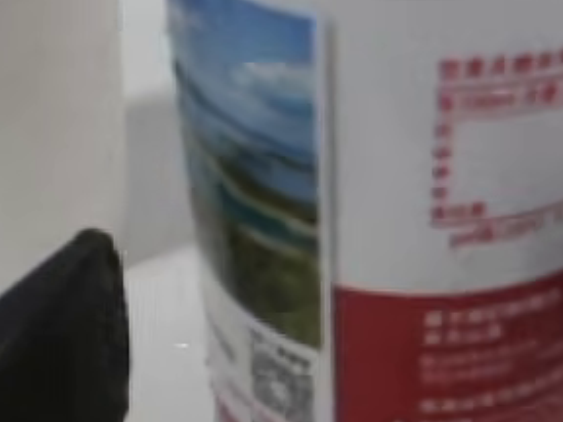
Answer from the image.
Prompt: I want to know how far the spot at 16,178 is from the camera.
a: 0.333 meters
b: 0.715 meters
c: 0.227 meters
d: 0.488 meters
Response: c: 0.227 meters

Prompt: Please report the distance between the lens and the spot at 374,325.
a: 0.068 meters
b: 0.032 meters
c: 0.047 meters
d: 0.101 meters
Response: d: 0.101 meters

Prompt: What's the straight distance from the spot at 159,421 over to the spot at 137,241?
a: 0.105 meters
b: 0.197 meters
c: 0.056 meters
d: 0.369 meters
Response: c: 0.056 meters

